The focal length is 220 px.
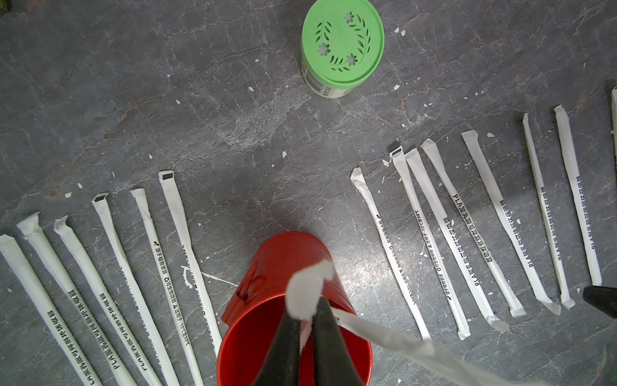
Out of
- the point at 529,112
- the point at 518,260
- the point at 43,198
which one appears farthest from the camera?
the point at 518,260

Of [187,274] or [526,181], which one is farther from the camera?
[526,181]

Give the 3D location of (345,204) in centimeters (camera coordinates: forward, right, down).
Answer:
(24.7, 4.0, 1.2)

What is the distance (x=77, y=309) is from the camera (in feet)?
0.750

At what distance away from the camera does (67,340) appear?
0.762ft

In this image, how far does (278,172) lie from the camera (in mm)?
236

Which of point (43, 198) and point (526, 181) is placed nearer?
point (43, 198)

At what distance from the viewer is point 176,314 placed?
0.782 ft

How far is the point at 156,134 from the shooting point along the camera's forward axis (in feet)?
0.723

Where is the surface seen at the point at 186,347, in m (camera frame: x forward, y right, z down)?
(0.246, -0.132, 0.156)

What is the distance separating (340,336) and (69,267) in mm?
296

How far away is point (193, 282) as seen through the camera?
0.236 meters

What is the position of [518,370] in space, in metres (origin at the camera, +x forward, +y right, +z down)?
(0.294, 0.266, 0.210)

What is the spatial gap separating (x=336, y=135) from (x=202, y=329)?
0.244m

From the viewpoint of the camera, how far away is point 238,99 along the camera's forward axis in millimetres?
224

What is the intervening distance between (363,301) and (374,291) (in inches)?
0.65

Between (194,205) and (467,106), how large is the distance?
31.0 centimetres

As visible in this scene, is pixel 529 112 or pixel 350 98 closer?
pixel 350 98

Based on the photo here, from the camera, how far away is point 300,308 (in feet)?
0.323

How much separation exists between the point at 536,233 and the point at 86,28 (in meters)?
0.522

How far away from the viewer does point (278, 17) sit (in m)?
0.218

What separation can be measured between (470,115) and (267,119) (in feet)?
0.731

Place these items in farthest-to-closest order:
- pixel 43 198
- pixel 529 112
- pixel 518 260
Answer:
pixel 518 260, pixel 529 112, pixel 43 198
